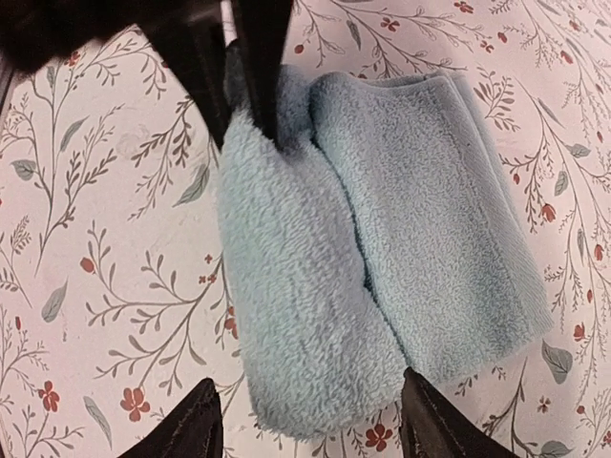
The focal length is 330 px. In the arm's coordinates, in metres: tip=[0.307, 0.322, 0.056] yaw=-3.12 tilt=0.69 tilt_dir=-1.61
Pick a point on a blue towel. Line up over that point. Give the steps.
Blue towel: pixel (378, 258)
Spot straight below the gripper: (311, 393)
Error right in the picture ≈ 0.029 m
Error up in the picture ≈ 0.046 m
Picture right, in the arm's axes = (cos(yaw), sin(yaw)) = (cos(-3.12), sin(-3.12)) = (-1.000, -0.022)
Picture up, in the arm's axes = (-sin(yaw), cos(yaw)) = (0.022, -1.000)
Move = error right · picture right + error up · picture up = 0.029 · (-1.000, -0.022) + 0.046 · (0.022, -1.000) = (-0.028, -0.047) m
New position = tip + move = (0.307, 0.322) + (-0.028, -0.047) = (0.279, 0.275) m
Length of the move = √((-0.028)² + (-0.047)²) = 0.055 m
Lined up before the move (within 0.02 m)? 0.055 ≥ 0.02, so no
